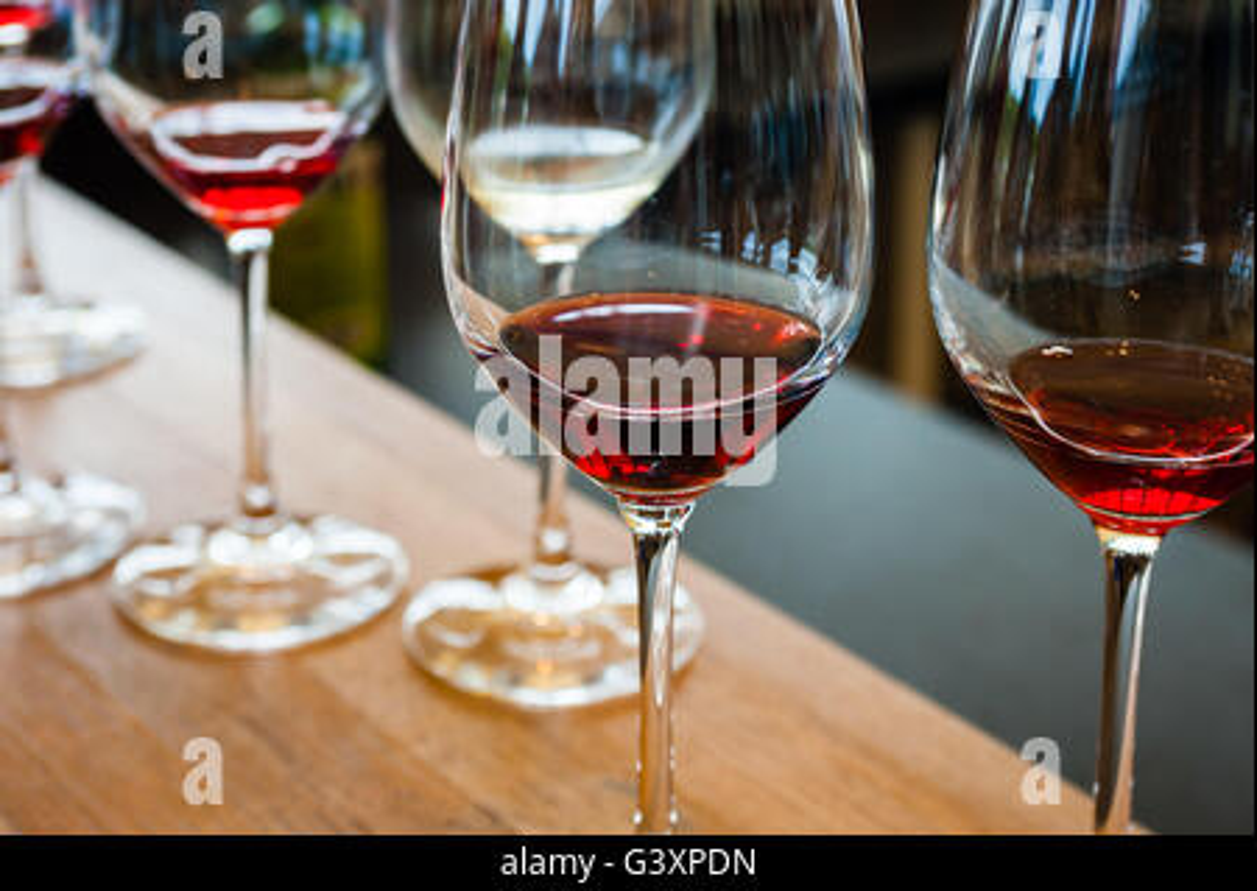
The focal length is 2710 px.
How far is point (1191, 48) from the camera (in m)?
0.466
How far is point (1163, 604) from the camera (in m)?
0.750
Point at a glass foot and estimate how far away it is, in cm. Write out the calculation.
Position in the image: (537, 641)
Endpoints: (403, 632), (699, 638)
Size in the image = √((699 - 403)² + (638 - 632)²) = 296 px
Actual size ≈ 7.5 cm
Depth = focal length × actual size / size in the image = 2710 × 7.5 / 296 = 68.7 cm
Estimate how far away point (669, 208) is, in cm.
52.5
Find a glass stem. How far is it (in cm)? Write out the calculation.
Position in the image: (655, 660)
Endpoints: (655, 509), (655, 833)
Size in the image = 833 - 509 = 324 px
Actual size ≈ 6.5 cm
Depth = focal length × actual size / size in the image = 2710 × 6.5 / 324 = 54.4 cm
